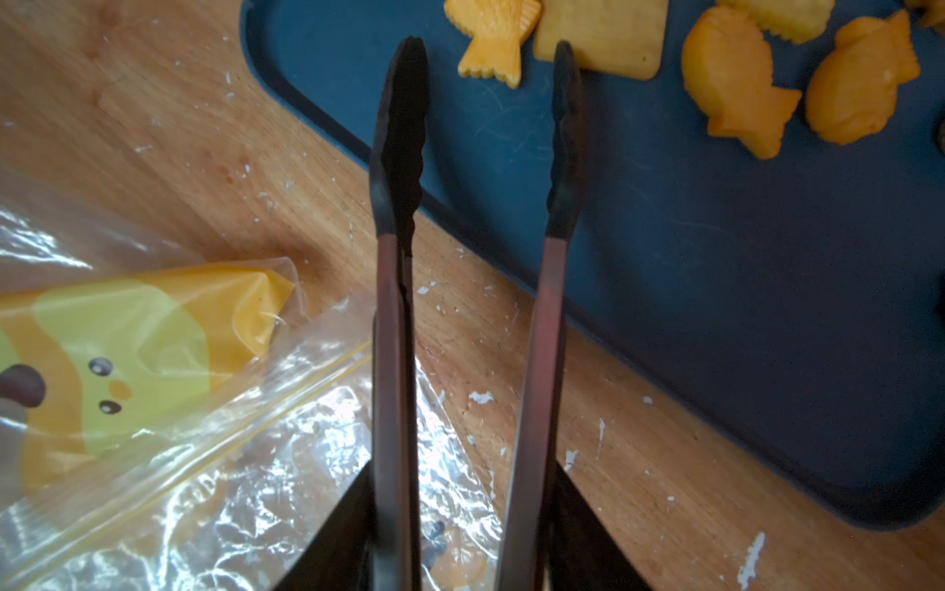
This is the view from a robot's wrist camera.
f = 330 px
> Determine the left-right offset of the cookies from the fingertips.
11.8 cm right.
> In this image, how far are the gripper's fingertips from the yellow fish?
16.2 cm.
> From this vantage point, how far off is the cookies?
14.1 cm.
